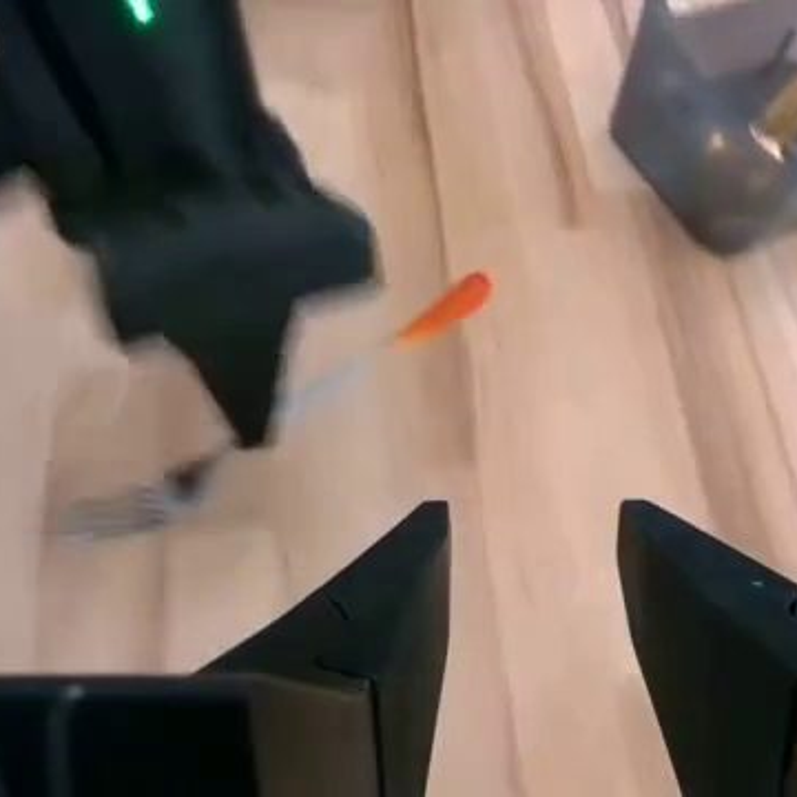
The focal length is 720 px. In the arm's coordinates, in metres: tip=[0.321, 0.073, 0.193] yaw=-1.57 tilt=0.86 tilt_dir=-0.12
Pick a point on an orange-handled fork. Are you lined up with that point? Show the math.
Orange-handled fork: at (355, 353)
Where the gripper would land if lowered straight down: (431, 685)
Error right in the picture ≈ -0.042 m
Error up in the picture ≈ 0.149 m
Picture right, in the arm's axes = (cos(yaw), sin(yaw)) = (cos(-1.57), sin(-1.57)) = (0.001, -1.000)
Picture up, in the arm's axes = (-sin(yaw), cos(yaw)) = (1.000, 0.001)
Move = error right × picture right + error up × picture up = -0.042 × (0.001, -1.000) + 0.149 × (1.000, 0.001) = (0.149, 0.042) m
Target = tip + move = (0.321, 0.073) + (0.149, 0.042) = (0.470, 0.115) m
Length of the move = √(0.149² + 0.042²) = 0.155 m
Lined up (within 0.02 m)? 0.155 ≥ 0.02, so no
